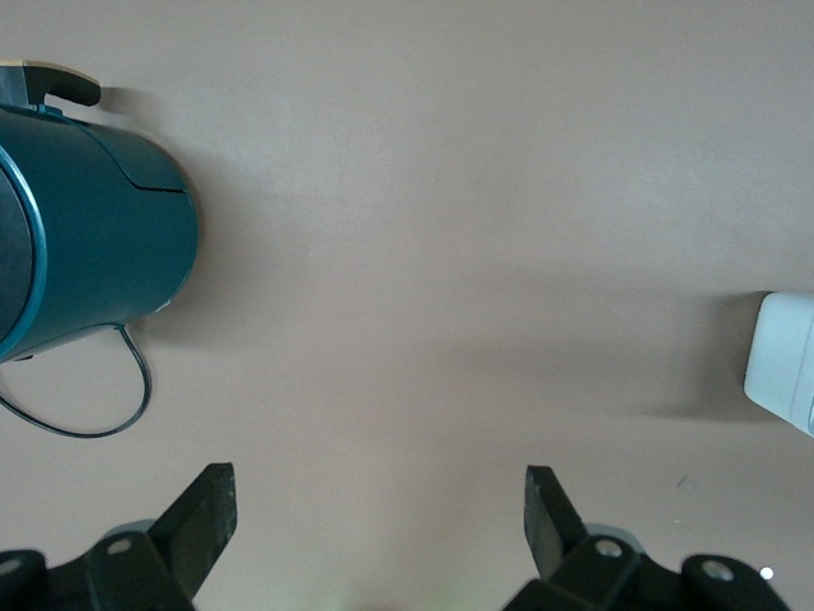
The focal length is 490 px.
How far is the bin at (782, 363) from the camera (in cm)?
57.8
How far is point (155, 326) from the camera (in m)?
0.626
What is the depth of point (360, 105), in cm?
57.3
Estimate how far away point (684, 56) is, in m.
0.557
